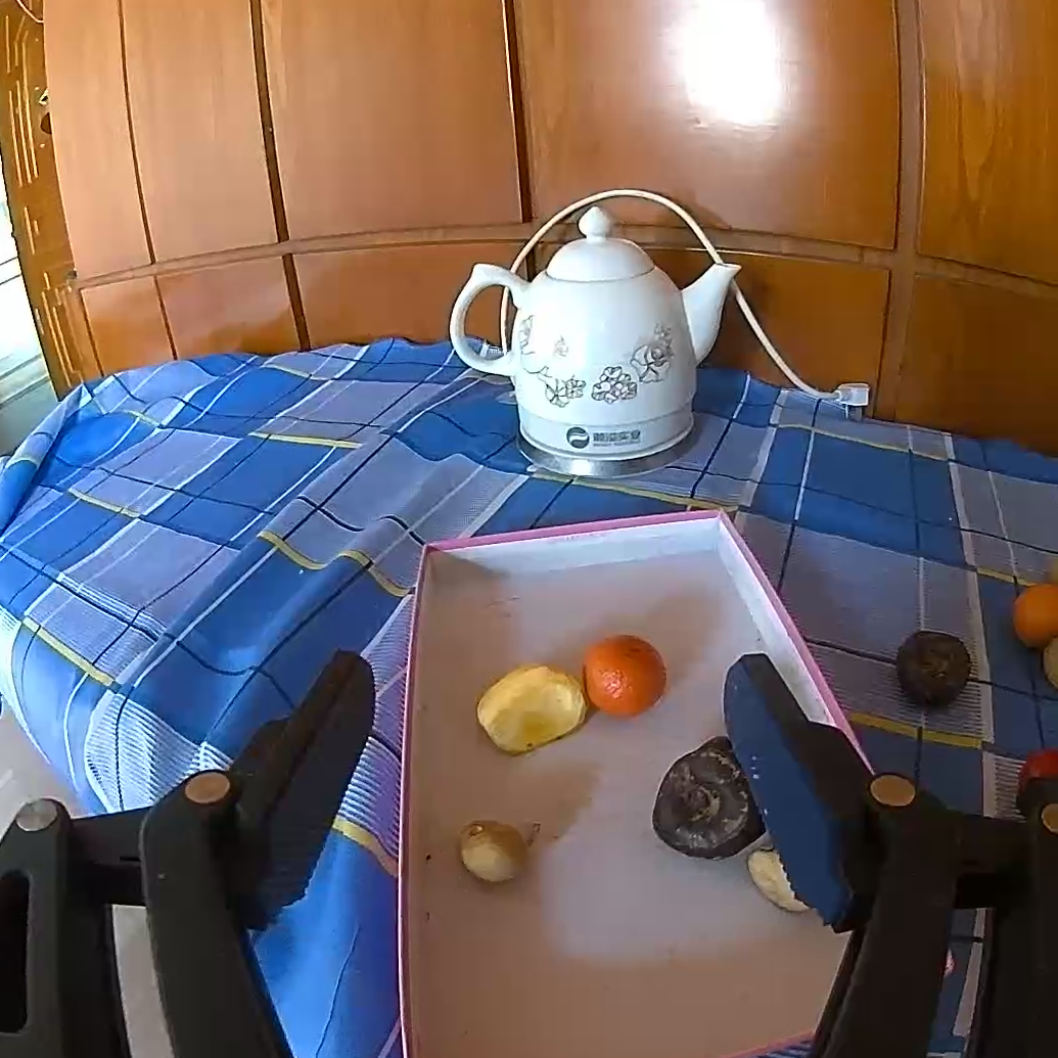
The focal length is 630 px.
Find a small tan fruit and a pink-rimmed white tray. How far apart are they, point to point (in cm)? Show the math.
Small tan fruit: pixel (532, 706), depth ≈ 27.5 cm
Pink-rimmed white tray: pixel (623, 964), depth ≈ 18.5 cm
Gap in the image plane ≈ 8.6 cm
Depth gap = 27.5 − 18.5 = 9.0 cm
Straight-line distance = √(gap in the image plane² + depth gap²) = √(8.6² + 9.0²) = 12.4 cm
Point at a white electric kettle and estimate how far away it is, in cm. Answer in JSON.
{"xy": [605, 351], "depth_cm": 44.4}
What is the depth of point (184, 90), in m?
0.696
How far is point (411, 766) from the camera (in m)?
0.246
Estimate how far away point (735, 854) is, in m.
0.208
